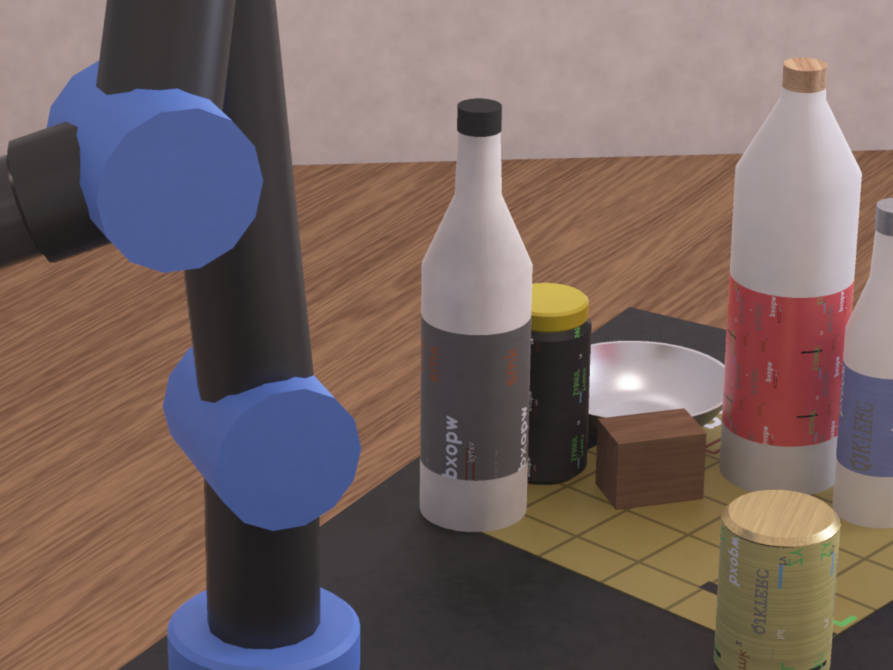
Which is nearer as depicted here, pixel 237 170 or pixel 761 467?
pixel 237 170

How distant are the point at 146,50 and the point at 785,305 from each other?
622mm

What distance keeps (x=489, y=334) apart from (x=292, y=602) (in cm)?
26.8

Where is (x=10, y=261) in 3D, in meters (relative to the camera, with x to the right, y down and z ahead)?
(-0.238, -0.040, 1.579)

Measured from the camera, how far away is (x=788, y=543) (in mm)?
1777

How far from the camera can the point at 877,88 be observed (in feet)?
16.326

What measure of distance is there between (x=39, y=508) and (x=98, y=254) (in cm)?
87.8

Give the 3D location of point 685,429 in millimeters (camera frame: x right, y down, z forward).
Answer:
(170, 67, 2056)

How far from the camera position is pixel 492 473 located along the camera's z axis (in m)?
2.004

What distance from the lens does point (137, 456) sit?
387.6 centimetres

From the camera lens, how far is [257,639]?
1795 mm

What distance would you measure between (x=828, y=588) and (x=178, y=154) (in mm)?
532

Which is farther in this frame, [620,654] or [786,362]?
[786,362]

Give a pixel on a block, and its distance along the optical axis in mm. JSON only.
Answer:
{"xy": [650, 458], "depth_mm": 2045}

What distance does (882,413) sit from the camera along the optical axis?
6.551 feet

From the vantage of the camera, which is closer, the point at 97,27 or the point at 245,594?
the point at 245,594

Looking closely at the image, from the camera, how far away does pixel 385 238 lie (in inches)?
181.64

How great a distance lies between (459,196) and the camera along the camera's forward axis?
6.399ft
